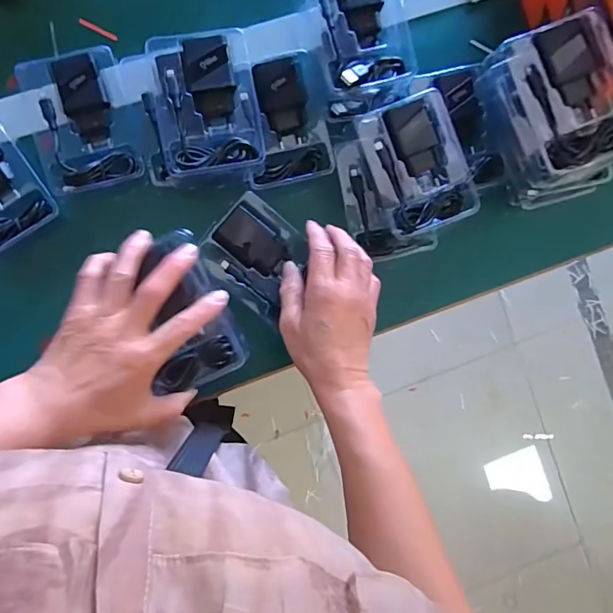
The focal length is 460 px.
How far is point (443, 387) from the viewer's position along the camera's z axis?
1.358 m

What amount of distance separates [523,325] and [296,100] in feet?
3.964

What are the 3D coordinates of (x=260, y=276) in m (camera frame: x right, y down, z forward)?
(-0.046, -0.029, 0.444)

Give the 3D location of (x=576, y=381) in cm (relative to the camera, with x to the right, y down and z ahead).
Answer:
(75.9, 21.2, 140.5)

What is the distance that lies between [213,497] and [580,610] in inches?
64.69

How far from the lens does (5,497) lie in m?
0.175

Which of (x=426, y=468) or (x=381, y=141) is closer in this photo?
(x=381, y=141)

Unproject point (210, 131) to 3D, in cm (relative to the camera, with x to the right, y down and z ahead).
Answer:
(-8.7, -15.7, 40.5)

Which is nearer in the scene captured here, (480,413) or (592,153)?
(592,153)

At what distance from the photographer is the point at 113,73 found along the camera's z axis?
40.5cm

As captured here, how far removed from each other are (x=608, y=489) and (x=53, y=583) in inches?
64.69

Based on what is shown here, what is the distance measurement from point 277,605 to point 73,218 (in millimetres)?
388

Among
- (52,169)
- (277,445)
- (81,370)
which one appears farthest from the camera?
(277,445)

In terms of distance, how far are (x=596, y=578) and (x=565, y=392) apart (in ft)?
1.753

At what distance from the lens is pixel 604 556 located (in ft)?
4.681

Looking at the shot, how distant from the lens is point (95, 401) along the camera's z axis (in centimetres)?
31.7

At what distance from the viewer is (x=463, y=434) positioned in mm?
1378

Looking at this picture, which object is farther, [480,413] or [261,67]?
[480,413]

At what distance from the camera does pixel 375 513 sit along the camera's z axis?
362 mm

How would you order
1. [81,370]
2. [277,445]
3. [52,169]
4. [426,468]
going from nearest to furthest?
[81,370] < [52,169] < [277,445] < [426,468]

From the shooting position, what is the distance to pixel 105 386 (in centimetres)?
32.0

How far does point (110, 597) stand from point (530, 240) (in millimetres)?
1200

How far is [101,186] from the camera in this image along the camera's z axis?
16.37 inches
